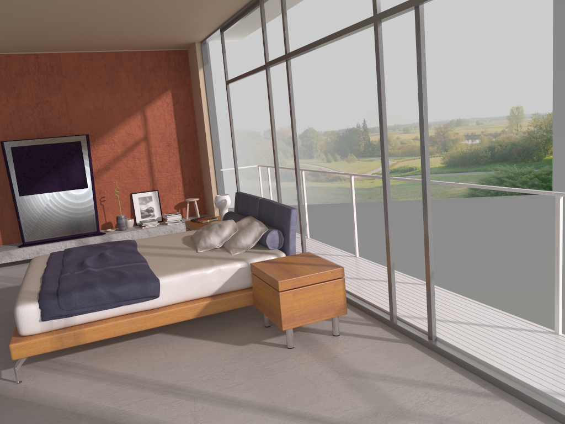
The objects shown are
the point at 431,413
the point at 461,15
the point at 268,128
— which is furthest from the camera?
the point at 268,128

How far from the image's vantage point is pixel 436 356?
11.3ft

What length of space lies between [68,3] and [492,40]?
20916mm

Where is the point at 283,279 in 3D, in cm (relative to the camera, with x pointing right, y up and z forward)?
(1, -50, 366)

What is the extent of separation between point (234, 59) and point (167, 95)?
17.8 meters

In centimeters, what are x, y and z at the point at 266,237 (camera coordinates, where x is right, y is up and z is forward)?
(-15, -23, 453)

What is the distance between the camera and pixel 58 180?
7462 mm

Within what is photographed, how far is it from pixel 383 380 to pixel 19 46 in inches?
266

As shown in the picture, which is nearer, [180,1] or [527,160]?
[180,1]

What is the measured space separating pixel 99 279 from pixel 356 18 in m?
22.0

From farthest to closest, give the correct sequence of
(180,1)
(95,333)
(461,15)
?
(461,15) > (180,1) > (95,333)

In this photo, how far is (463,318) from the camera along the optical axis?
3858mm

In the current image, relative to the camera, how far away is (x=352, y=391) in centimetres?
310

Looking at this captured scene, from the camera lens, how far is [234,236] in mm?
4777

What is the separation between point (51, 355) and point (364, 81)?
854 inches

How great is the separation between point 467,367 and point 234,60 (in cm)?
2395

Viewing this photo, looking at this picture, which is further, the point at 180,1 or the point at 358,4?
the point at 358,4

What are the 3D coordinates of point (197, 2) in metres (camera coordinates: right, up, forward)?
(-0.97, 2.37, 5.54)

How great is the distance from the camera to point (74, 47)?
24.3 feet

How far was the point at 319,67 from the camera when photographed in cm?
2403

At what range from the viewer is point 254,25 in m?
7.04

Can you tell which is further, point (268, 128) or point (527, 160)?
point (268, 128)

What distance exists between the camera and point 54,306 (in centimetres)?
368
